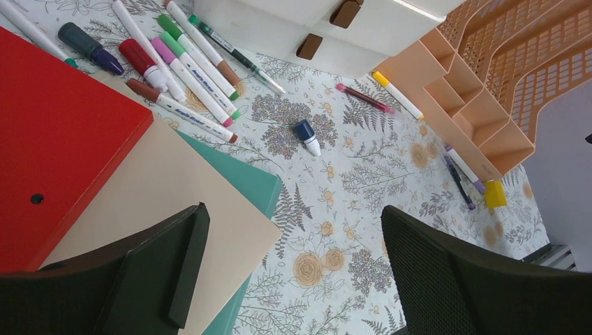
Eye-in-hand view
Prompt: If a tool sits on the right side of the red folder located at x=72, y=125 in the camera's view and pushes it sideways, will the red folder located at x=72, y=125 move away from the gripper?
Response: Yes

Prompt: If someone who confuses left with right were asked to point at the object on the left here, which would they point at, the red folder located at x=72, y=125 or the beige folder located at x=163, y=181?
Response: The beige folder

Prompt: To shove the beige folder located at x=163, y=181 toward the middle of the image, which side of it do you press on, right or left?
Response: Left

